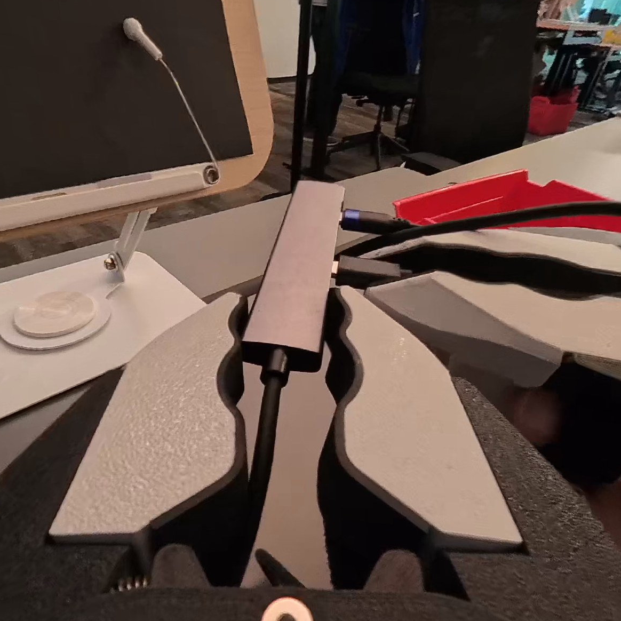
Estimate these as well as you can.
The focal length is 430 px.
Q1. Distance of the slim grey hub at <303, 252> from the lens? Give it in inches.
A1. 5.6in

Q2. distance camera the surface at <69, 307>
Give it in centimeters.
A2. 35.8cm

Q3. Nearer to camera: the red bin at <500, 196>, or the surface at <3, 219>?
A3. The surface at <3, 219>

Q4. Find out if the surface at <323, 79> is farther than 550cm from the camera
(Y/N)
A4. N

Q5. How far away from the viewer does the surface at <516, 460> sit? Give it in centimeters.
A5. 7.6cm

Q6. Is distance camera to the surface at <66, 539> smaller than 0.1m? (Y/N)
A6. Y

